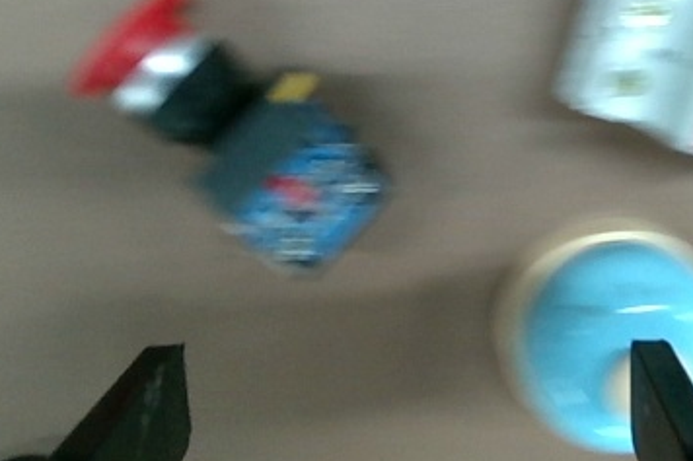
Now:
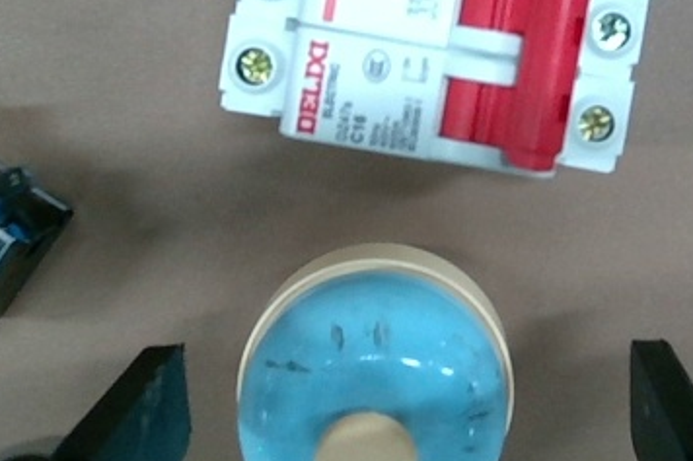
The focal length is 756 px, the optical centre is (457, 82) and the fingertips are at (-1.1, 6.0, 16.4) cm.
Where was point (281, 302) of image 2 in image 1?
[556, 257]
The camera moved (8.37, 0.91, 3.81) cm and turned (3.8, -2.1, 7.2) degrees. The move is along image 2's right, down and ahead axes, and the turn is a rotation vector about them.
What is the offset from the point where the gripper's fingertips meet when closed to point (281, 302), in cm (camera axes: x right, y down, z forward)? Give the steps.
In image 1: (556, 257)
Lens distortion: small
Corrected for the turn = (556, 257) rotated by (-3.8, 2.1, -7.2) degrees = (611, 296)
Shift in x = 611 - 281 = 330 px
Pixels from centre = 611 - 457 = 154 px
Depth = (focal length · move right - pixels from centre · move ahead) / shift = (756 · 8.37 - 154 · 3.81) / 330 = (6327.72 - 586.74) / 330 = 5740.98 / 330 = 17.4 cm
Right of the camera = (x - centre x) · depth / focal length = (281 - 457) · 17.4 / 756 = -4.1 cm
Down from the camera = (y - centre y) · depth / focal length = (302 - 82) · 17.4 / 756 = 5.1 cm
From the fingertips = (right, down, depth) - fingertips = (-4.1, 5.1, 17.4) - (-1.1, 6.0, 16.4) = (-3.0, -0.9, 1.0) cm
If I closed now, would that point be between the fingertips? maybe
